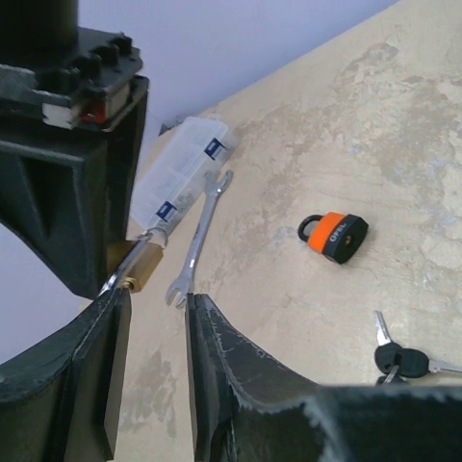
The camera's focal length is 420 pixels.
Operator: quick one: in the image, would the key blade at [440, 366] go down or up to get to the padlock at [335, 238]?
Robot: Up
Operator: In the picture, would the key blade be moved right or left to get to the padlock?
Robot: Left
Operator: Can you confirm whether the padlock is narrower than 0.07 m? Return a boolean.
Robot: True
